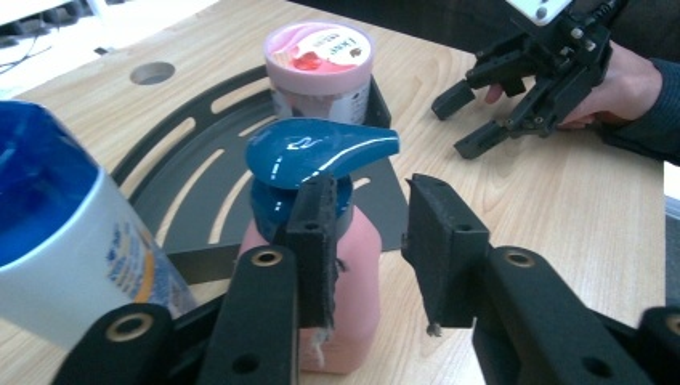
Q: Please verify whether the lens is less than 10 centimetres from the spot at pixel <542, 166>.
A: no
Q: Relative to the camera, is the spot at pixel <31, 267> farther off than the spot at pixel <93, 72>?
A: no
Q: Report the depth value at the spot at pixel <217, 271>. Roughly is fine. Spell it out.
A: twenty-three centimetres
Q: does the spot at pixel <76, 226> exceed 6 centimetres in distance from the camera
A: yes
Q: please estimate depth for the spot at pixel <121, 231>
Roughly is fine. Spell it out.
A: eleven centimetres
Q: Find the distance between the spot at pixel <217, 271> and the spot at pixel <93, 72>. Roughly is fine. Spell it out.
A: thirty-three centimetres
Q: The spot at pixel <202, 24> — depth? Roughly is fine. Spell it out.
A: forty-eight centimetres
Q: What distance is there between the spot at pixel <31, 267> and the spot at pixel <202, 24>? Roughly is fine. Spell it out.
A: forty-eight centimetres
